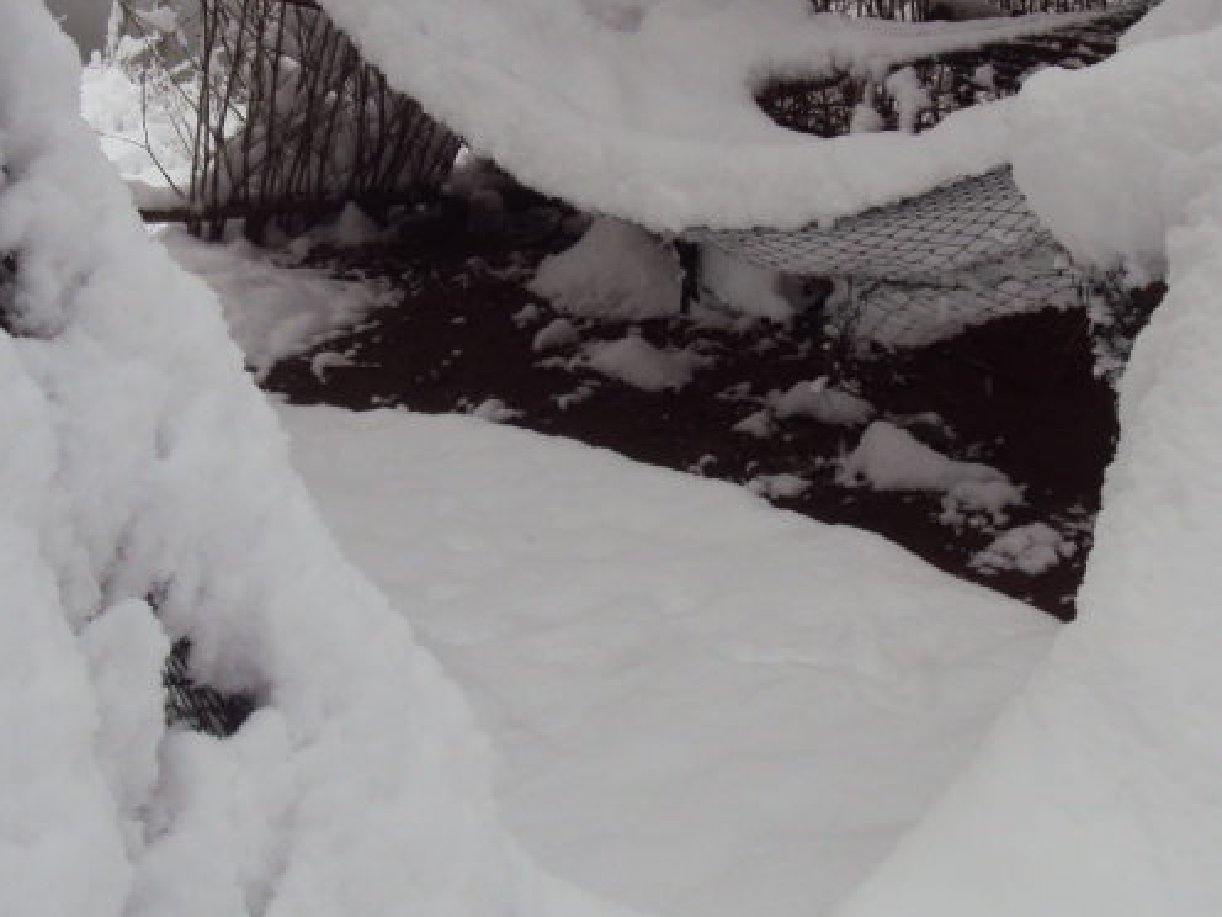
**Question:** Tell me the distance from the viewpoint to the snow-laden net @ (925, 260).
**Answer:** around 2.17 m

